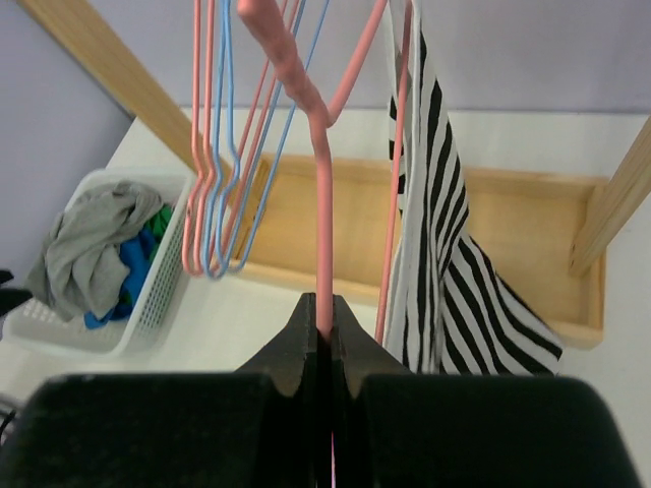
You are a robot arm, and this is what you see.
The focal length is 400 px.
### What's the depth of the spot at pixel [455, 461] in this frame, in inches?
1.2 in

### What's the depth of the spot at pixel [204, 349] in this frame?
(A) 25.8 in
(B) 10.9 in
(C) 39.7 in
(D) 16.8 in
A

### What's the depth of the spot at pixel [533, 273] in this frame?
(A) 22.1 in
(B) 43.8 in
A

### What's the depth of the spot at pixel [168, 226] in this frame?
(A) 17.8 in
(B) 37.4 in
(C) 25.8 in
C

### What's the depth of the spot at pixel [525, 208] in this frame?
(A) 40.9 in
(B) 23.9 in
B

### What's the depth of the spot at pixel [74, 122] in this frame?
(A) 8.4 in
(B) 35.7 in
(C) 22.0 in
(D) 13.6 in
B

